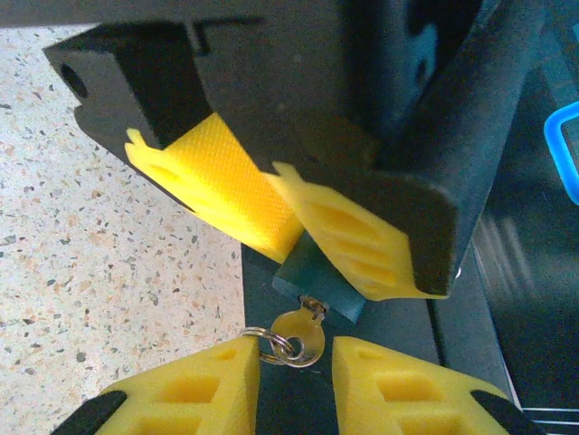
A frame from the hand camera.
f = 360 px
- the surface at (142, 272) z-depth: 163 mm
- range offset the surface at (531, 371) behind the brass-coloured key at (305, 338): 411 mm
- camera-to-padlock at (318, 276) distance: 93 mm
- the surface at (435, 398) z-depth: 62 mm
